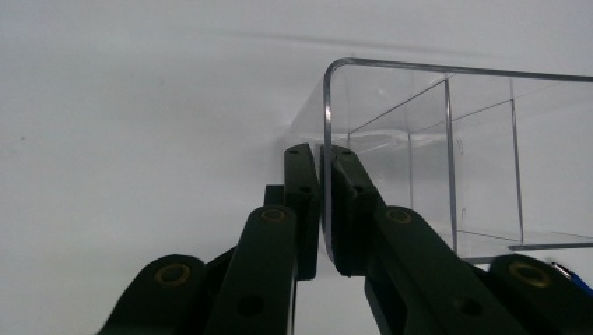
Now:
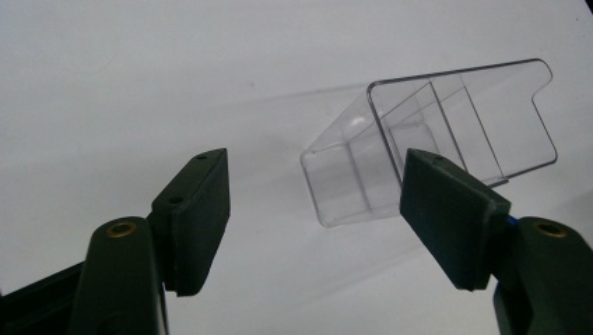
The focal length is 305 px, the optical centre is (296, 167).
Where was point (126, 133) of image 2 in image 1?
[214, 79]
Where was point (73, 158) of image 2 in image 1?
[159, 92]
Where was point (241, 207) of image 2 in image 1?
hidden
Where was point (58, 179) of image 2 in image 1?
[141, 110]
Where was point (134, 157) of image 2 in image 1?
[217, 107]
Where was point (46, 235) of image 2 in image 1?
[123, 163]
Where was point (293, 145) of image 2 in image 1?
[376, 138]
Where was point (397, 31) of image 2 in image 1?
[540, 31]
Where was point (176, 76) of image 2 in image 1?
[279, 26]
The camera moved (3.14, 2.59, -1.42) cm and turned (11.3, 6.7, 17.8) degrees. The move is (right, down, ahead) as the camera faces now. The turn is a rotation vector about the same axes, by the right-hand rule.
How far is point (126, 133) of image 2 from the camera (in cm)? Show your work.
Match in image 1: (214, 79)
Lens distortion: small
Corrected for the turn = (214, 79) rotated by (-11.3, -6.7, -17.8) degrees = (163, 173)
Shift in y = 173 − 133 = 40 px
Pixels from centre = 173 − 167 = 6 px
Depth = (focal length × move down − pixels from centre × move ahead) ÷ shift = (305 × 2.59 − 6 × (-1.42)) ÷ 40 = (789.95 − (-8.52)) ÷ 40 = 798.47 ÷ 40 = 20.0 cm
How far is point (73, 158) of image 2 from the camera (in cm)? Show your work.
Match in image 1: (159, 92)
Lens distortion: small
Corrected for the turn = (159, 92) rotated by (-11.3, -6.7, -17.8) degrees = (108, 203)
Shift in y = 203 − 158 = 45 px
Pixels from centre = 203 − 167 = 36 px
Depth = (focal length × move down − pixels from centre × move ahead) ÷ shift = (305 × 2.59 − 36 × (-1.42)) ÷ 45 = (789.95 − (-51.12)) ÷ 45 = 841.07 ÷ 45 = 18.7 cm
